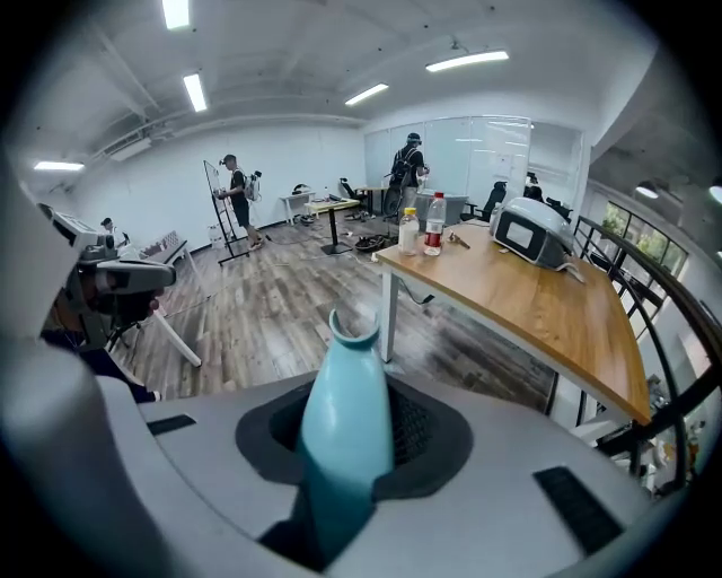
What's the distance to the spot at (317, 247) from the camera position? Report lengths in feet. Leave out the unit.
9.1
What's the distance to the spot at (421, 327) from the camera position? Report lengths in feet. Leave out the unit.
4.2
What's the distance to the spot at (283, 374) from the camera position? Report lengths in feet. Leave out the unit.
3.3
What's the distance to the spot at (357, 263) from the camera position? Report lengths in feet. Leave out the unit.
7.3
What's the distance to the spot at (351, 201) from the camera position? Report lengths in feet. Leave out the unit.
7.2
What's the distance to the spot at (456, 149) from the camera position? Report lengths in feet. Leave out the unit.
8.6
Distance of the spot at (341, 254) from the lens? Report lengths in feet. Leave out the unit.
8.2
